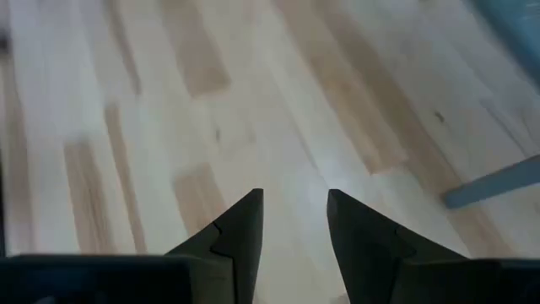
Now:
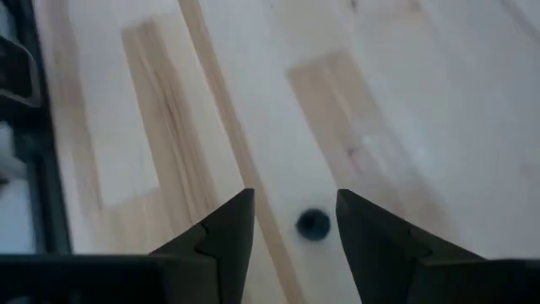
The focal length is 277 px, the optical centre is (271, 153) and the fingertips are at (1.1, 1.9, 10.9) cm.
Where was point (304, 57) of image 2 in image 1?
[182, 167]
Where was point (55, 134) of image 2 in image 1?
[5, 220]
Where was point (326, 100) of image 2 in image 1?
[192, 199]
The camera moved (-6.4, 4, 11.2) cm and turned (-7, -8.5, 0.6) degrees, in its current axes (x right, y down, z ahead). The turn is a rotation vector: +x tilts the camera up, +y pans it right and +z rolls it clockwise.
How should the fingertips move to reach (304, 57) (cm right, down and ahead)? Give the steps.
Same point in image 1: (182, 167)
Lens distortion: small
With the camera's turn undone = (182, 167) rotated by (7, 8.5, -0.6) degrees = (226, 134)
Shift in x = 226 - 304 = -78 px
Pixels from centre = 226 - 271 = -45 px
Depth = (focal length * move right - pixels from centre * move ahead) / shift = (277 * (-6.4) - (-45) * 11.2) / (-78) = (-1772.8 - (-504)) / (-78) = -1268.8 / (-78) = 16.3 cm
Right of the camera = (x - centre x) * depth / focal length = (304 - 271) * 16.3 / 277 = 1.9 cm
Down from the camera = (y - centre y) * depth / focal length = (57 - 153) * 16.3 / 277 = -5.6 cm
Offset = (right, down, depth) - fingertips = (1.9, -5.6, 16.3) - (1.1, 1.9, 10.9) = (0.8, -7.5, 5.4) cm
If I closed now, would that point be between the fingertips? no
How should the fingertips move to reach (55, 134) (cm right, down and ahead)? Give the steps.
Same point in image 1: (5, 220)
Lens distortion: small
With the camera's turn undone = (5, 220) rotated by (7, 8.5, -0.6) degrees = (79, 182)
Shift in y = 182 - 134 = 48 px
Pixels from centre = 182 - 153 = 29 px
Depth = (focal length * move down - pixels from centre * move ahead) / shift = (277 * 4 - 29 * 11.2) / 48 = (1108 - 324.8) / 48 = 783.2 / 48 = 16.3 cm
Right of the camera: about -12.9 cm
Down from the camera: about -1.1 cm
Offset = (right, down, depth) - fingertips = (-12.9, -1.1, 16.3) - (1.1, 1.9, 10.9) = (-14.0, -3.0, 5.4) cm
If I closed now, would that point be between the fingertips? no
